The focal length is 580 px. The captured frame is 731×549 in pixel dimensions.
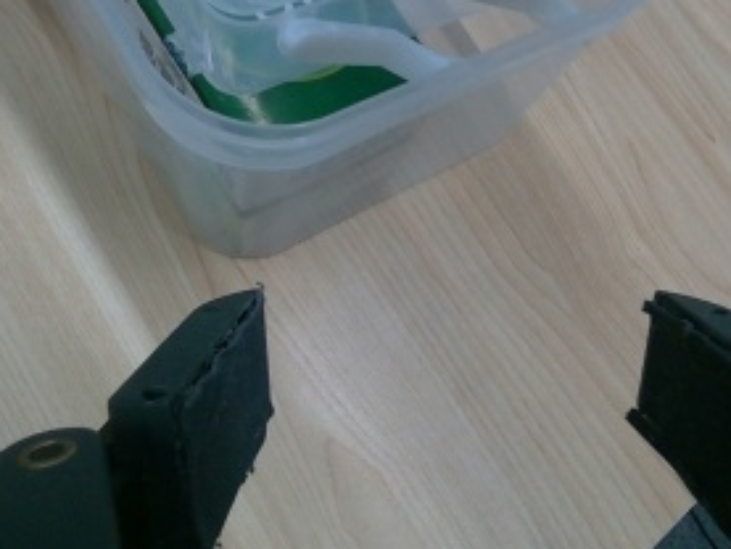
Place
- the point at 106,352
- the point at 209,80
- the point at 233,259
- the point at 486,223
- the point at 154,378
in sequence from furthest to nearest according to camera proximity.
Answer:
1. the point at 486,223
2. the point at 233,259
3. the point at 106,352
4. the point at 209,80
5. the point at 154,378

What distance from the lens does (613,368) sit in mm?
264

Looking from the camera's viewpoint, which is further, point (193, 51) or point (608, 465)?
point (608, 465)

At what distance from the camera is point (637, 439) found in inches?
10.04

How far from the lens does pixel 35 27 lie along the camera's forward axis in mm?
251

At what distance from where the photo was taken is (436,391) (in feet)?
0.791

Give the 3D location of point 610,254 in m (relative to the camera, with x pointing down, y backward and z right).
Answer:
(-0.010, -0.284, 0.125)

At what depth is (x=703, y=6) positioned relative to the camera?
1.184 feet

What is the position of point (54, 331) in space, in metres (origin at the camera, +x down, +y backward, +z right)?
(0.021, -0.214, -0.112)

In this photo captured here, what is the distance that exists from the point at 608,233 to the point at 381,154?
143mm

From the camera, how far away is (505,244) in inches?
10.71

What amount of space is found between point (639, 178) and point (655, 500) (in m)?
0.166

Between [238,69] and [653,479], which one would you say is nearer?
[238,69]

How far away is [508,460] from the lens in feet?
0.781

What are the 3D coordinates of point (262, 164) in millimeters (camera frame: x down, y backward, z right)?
(-29, -154, -27)

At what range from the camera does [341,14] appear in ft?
0.512

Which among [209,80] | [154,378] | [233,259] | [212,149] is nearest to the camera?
[154,378]

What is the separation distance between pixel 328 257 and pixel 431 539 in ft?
0.401

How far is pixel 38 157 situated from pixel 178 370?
198 millimetres

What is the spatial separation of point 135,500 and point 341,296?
0.580 feet

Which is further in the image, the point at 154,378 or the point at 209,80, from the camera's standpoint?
the point at 209,80

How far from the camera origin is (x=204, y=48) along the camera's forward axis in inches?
6.66

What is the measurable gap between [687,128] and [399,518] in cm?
27.2
